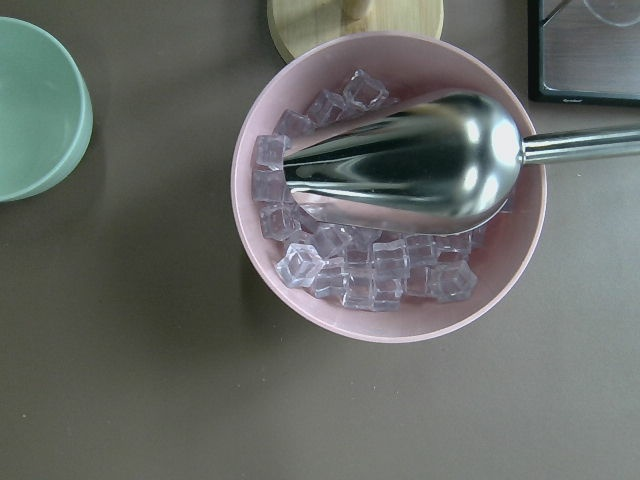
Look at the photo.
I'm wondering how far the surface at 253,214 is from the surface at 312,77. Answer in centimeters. 10.1 cm
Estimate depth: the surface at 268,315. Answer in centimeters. 37.0 cm
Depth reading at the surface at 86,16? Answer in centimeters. 38.6 cm
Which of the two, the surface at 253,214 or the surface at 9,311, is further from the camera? the surface at 9,311
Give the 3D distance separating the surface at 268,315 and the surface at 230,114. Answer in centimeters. 16.8 cm
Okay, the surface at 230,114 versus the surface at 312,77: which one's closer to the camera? the surface at 312,77
